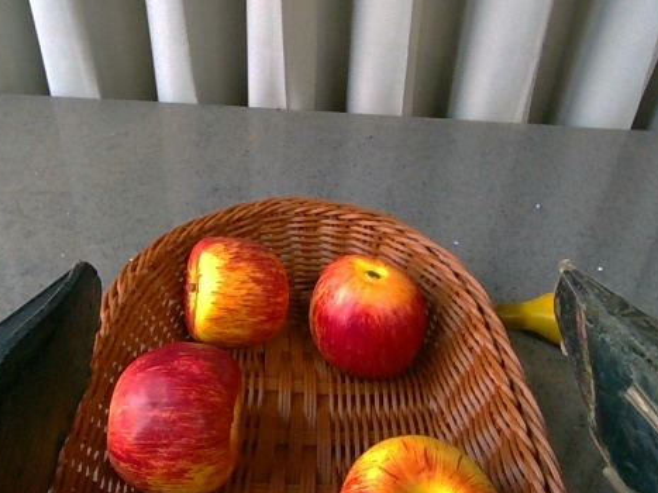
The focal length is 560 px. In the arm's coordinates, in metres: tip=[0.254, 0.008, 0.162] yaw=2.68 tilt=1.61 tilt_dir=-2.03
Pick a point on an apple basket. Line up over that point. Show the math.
Apple basket: pixel (314, 417)
Where the gripper would land: below the image
Gap right in the image: about 0.021 m
Gap up in the image: about 0.140 m
Image right, in the arm's axes = (cos(yaw), sin(yaw)) = (cos(2.68), sin(2.68)) = (-0.895, 0.445)
Image up, in the arm's axes = (-sin(yaw), cos(yaw)) = (-0.445, -0.895)
Move = gap right * image right + gap up * image up = 0.021 * (-0.895, 0.445) + 0.140 * (-0.445, -0.895) = (-0.081, -0.116) m
New position = tip + move = (0.254, 0.008) + (-0.081, -0.116) = (0.173, -0.108) m
Distance to move = sqrt((-0.081)^2 + (-0.116)^2) = 0.141 m
Lined up before moving (within 0.02 m)? 0.141 >= 0.02, so no
